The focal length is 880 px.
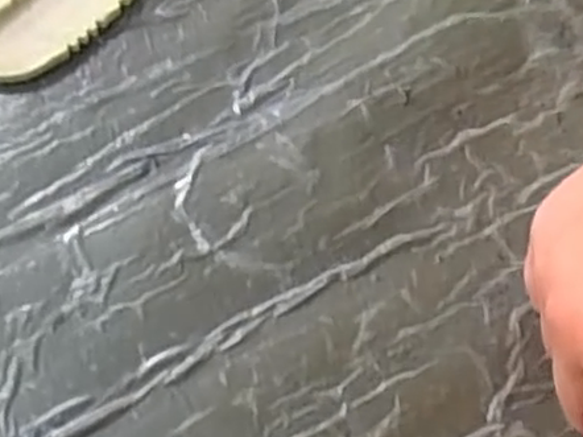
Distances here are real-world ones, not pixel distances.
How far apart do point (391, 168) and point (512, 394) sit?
0.306ft

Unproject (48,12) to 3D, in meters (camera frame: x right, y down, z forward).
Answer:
(-0.096, -0.081, 0.347)

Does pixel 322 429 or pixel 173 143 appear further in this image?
pixel 173 143

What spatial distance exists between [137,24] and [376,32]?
97mm

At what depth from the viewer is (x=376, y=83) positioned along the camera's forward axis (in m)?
0.35

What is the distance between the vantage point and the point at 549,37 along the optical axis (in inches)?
13.98

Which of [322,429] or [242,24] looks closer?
[322,429]

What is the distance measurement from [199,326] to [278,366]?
0.03 meters

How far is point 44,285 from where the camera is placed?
0.32 meters

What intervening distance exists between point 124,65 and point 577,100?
181mm

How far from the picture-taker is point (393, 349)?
31.4 centimetres

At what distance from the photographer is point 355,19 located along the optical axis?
14.17 inches

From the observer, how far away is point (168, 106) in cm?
34.6

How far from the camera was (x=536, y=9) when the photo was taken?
35.8 cm

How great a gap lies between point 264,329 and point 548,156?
128mm

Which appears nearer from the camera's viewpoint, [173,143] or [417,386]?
[417,386]

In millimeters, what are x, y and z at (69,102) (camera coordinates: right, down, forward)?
(-86, -45, 345)

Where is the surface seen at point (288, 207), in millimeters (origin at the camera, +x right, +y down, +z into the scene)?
(-1, -4, 329)

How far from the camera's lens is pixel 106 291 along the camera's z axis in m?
0.32

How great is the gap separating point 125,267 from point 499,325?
136mm

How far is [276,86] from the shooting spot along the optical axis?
1.146 feet
